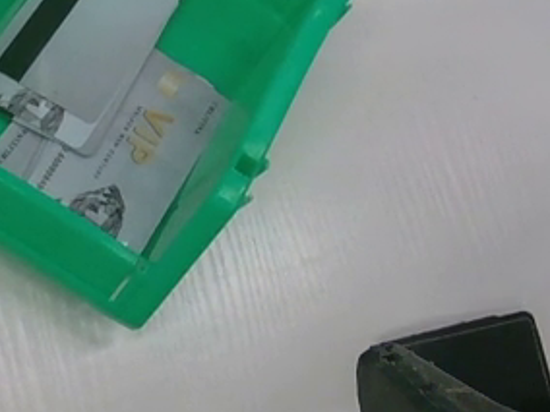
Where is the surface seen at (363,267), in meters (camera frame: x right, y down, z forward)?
(0.040, 0.029, 0.354)

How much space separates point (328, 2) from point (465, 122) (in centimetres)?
14.2

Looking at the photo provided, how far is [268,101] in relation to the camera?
263 millimetres

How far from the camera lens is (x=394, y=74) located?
0.39 metres

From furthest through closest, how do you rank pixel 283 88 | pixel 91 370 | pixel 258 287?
pixel 258 287
pixel 91 370
pixel 283 88

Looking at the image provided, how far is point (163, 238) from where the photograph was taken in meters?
0.28

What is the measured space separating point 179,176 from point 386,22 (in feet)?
0.48

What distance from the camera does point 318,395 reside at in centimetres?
32.8

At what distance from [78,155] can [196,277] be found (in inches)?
2.79

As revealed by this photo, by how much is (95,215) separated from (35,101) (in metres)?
0.05

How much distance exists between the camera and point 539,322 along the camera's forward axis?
15.18 inches

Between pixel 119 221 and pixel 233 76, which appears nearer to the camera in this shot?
pixel 119 221

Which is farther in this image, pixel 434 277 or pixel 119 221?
pixel 434 277

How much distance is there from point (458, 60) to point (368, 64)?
0.175ft

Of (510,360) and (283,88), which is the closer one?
(283,88)

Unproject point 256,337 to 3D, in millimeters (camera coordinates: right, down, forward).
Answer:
(-8, 57, 324)

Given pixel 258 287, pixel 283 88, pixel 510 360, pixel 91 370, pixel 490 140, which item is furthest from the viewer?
pixel 490 140

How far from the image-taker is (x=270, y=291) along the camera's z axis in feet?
1.09

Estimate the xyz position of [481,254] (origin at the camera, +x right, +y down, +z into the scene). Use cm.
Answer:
(9.9, 2.4, 38.3)

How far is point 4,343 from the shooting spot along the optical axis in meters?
0.28

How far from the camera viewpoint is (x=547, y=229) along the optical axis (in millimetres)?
403

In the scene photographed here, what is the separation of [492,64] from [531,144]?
46 millimetres

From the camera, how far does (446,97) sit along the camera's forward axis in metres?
0.40
